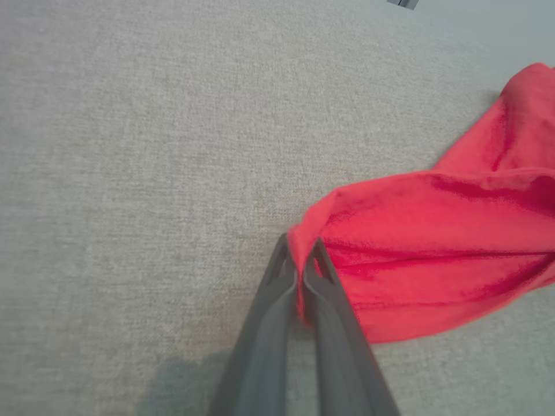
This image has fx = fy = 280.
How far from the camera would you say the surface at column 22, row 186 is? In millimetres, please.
About 109 mm
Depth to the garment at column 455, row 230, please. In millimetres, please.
About 119 mm
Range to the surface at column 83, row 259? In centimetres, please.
About 10.2 cm
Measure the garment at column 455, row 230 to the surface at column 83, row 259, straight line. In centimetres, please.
About 14.4 cm
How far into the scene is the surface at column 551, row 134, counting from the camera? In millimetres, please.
About 149 mm
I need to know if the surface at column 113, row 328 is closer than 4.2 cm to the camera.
No
